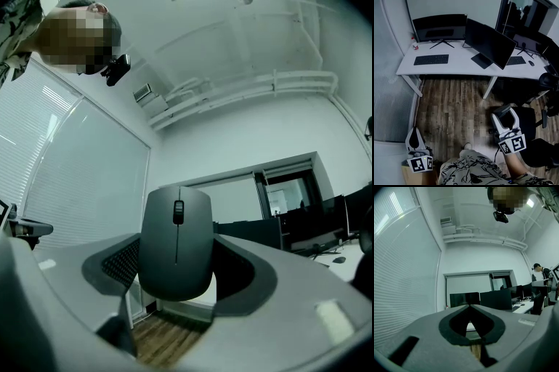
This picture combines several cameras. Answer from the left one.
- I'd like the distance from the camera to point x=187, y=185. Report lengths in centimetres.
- 158.7 centimetres
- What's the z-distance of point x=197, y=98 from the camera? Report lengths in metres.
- 1.274 metres
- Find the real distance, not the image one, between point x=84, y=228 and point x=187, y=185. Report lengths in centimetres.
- 131.6 centimetres
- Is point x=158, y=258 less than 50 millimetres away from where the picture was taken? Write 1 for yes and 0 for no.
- 0
